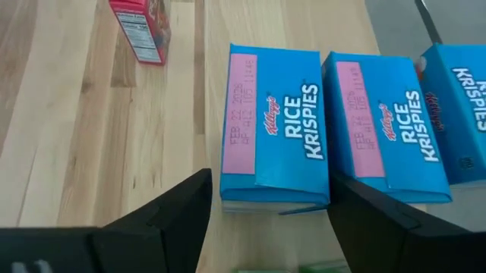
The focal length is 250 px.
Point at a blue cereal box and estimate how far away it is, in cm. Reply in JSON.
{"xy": [274, 156], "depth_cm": 9.0}
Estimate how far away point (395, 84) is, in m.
0.11
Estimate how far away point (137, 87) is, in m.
0.39
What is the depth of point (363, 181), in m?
0.09
